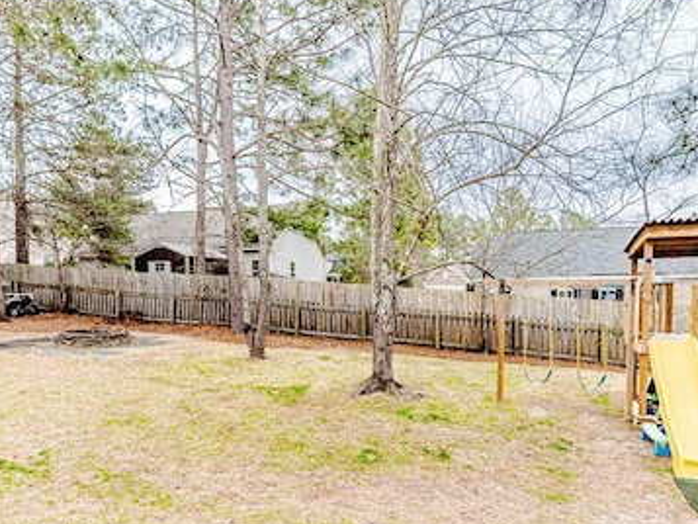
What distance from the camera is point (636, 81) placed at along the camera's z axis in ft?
17.3

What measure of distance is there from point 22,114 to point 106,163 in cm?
254

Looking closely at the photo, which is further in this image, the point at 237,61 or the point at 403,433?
the point at 237,61

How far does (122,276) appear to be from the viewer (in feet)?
46.6

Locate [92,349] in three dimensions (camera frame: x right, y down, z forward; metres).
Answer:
(-4.79, 1.67, 9.35)

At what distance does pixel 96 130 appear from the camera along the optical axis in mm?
13953

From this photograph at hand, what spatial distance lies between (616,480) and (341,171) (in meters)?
5.64

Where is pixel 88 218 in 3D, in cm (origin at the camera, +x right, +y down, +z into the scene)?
(-770, -123, 1517)

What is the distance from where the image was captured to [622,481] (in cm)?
420

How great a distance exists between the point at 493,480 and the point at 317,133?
6377 millimetres

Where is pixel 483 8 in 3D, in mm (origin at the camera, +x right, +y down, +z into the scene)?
(1532, -2826, 5929)

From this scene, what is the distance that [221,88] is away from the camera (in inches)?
361

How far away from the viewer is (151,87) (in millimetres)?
8465

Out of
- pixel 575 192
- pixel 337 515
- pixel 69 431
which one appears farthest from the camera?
pixel 575 192

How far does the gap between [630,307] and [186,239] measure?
82.0 feet

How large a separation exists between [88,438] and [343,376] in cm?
401

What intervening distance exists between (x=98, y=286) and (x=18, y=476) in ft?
38.1

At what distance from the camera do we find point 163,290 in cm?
1378

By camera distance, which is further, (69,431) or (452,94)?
(452,94)

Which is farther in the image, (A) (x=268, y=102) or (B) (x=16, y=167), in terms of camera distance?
(B) (x=16, y=167)

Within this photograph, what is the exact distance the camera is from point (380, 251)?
660 centimetres

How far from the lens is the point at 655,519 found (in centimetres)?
350

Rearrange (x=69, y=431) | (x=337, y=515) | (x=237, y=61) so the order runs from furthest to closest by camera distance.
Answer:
(x=237, y=61) > (x=69, y=431) > (x=337, y=515)
